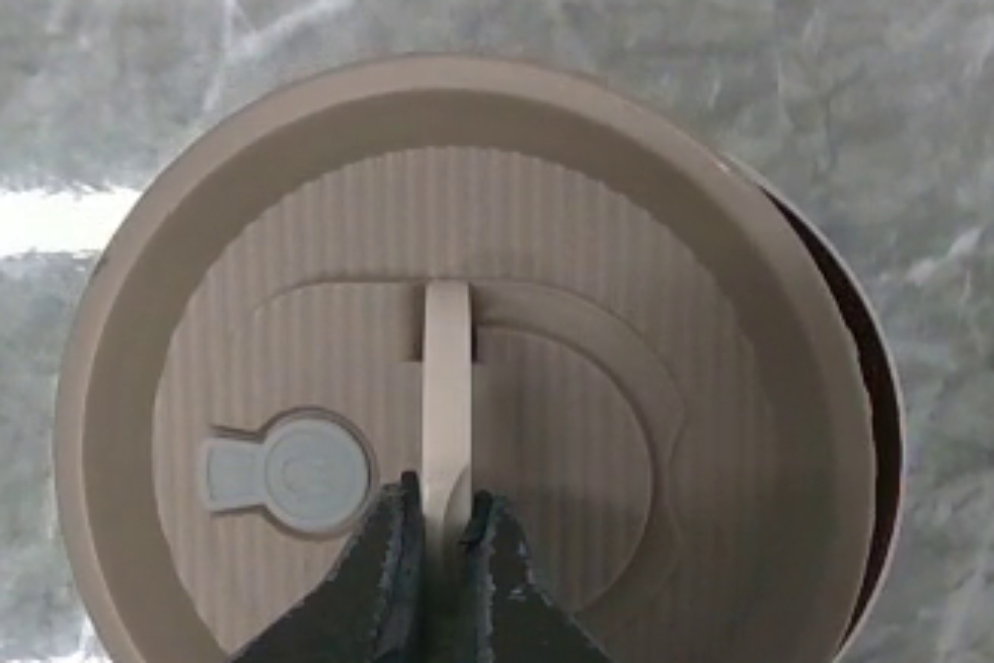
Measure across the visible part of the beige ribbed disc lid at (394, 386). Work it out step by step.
Actual span ~ 10.9 cm
Endpoints: (68, 360), (871, 424)
Span in pixels = sqrt((871 - 68)**2 + (424 - 360)**2) = 806 px
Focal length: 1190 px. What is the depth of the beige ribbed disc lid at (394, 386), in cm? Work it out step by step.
Depth = focal length * actual span / span in pixels = 1190 * 10.9 / 806 = 16.1 cm
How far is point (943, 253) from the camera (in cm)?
25.1
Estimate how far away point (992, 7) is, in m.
0.250
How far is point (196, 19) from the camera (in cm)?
23.7
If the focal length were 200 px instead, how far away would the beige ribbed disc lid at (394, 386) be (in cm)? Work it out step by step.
Depth = focal length * actual span / span in pixels = 200 * 10.9 / 806 = 2.7 cm
